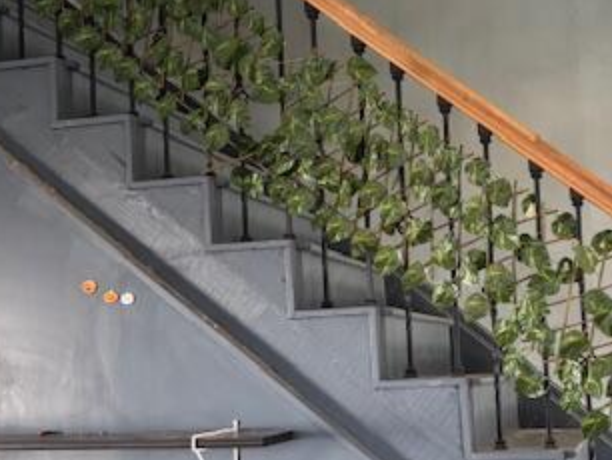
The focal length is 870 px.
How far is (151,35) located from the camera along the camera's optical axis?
313 centimetres

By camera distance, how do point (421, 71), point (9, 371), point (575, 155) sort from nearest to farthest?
point (421, 71)
point (9, 371)
point (575, 155)

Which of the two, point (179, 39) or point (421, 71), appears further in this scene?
point (179, 39)

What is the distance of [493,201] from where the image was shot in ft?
8.20

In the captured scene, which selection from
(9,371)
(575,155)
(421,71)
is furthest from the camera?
(575,155)

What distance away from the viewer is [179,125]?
319cm

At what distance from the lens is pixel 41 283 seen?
2837mm

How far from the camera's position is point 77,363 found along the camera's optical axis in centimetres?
276

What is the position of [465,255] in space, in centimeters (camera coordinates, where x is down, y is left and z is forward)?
(8, -49, 262)

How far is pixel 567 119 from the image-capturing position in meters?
3.42

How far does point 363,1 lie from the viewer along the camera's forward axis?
3811mm

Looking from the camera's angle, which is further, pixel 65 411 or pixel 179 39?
pixel 179 39

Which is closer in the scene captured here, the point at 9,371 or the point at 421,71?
the point at 421,71

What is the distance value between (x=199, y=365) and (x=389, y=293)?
92 centimetres

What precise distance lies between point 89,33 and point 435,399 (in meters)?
1.66

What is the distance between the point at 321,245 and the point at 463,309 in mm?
536

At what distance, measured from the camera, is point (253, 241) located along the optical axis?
2.77 meters

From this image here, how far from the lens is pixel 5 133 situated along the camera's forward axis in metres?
3.01

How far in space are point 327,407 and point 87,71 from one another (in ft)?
4.98

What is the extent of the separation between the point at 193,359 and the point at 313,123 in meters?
0.80

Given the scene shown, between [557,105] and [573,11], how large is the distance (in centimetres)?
39

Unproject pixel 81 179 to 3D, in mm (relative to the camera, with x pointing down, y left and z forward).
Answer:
(-157, 701, 2877)

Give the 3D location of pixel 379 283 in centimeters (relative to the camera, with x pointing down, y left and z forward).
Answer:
(19, -26, 306)
